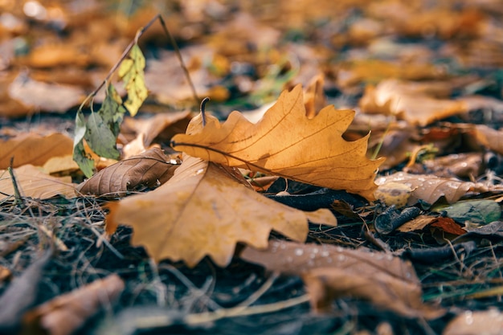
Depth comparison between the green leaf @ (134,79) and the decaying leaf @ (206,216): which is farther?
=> The green leaf
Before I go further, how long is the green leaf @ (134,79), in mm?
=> Around 38 mm
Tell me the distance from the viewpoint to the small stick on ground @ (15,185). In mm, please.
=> Around 345 mm
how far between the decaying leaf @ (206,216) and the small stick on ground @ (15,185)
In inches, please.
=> Around 4.0 in
